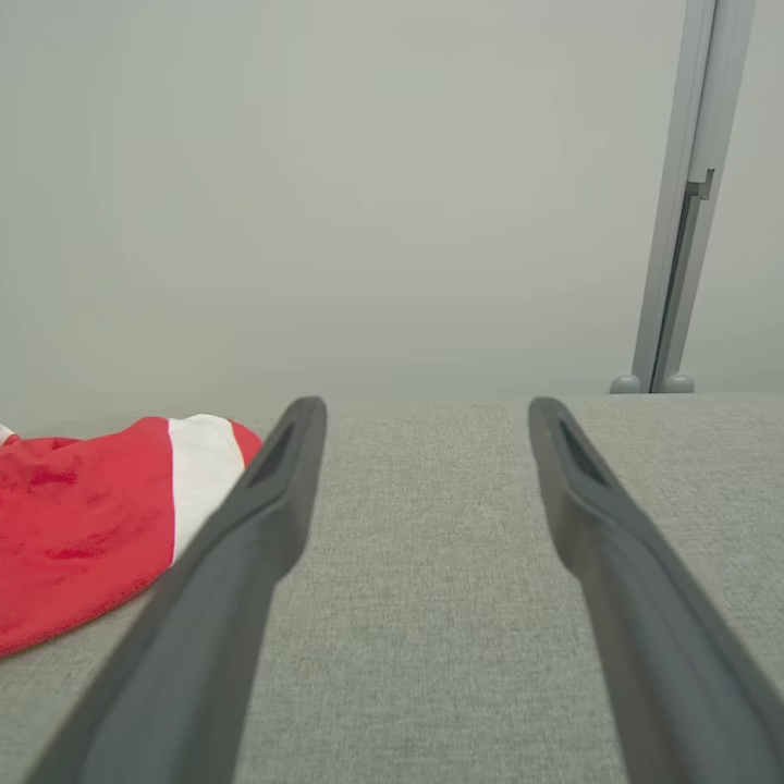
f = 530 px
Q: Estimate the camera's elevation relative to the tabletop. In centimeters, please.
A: Approximately 19.4 cm
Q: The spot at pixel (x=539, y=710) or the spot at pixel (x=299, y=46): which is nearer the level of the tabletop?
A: The spot at pixel (x=539, y=710)
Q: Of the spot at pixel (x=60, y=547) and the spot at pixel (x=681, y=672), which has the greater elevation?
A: The spot at pixel (x=681, y=672)
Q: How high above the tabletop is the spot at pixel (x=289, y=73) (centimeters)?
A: Approximately 24.9 cm
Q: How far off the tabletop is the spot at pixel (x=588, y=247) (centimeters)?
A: Approximately 4.9 cm
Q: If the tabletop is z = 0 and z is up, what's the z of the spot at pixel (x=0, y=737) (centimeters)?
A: Approximately 0.0 cm
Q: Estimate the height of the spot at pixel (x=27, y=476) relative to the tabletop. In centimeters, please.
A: Approximately 3.9 cm
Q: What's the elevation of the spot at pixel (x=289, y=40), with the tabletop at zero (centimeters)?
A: Approximately 28.0 cm
